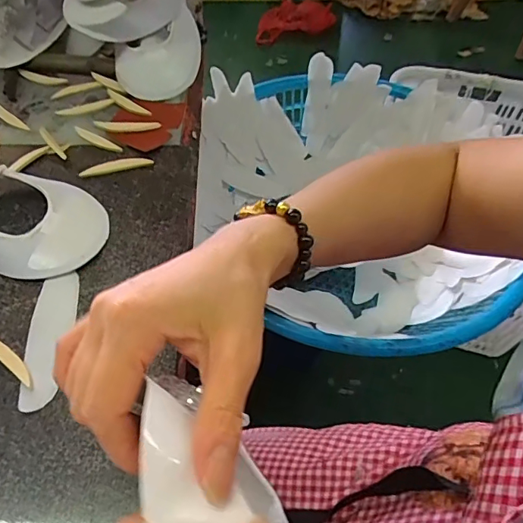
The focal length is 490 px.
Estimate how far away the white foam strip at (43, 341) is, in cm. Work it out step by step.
Endpoints: (65, 275), (29, 413)
Actual span ≈ 12.0 cm
Span in the image = √((65 − 29)² + (413 − 275)²) = 143 px
Depth = focal length × actual span ÷ span in the image = 490 × 12.0 ÷ 143 = 41.1 cm
